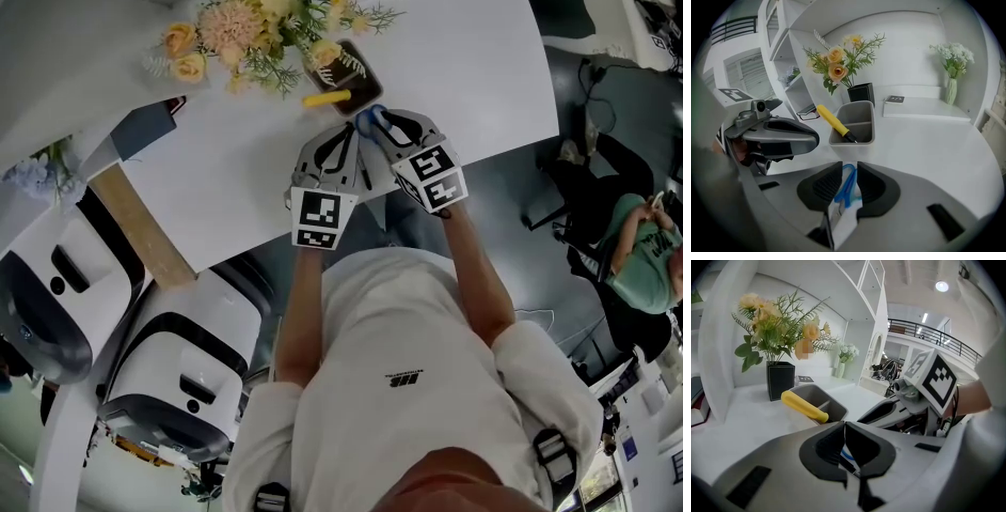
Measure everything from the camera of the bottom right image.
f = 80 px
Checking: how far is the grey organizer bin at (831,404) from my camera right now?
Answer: About 20.2 centimetres from the camera.
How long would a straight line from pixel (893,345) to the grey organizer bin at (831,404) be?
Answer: It's about 495.5 centimetres.
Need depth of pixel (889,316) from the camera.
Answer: It's roughly 332.4 centimetres from the lens.
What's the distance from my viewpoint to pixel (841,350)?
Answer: 49.2 centimetres from the camera.
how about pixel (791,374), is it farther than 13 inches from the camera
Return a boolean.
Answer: false
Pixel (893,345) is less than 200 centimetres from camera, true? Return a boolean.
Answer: false
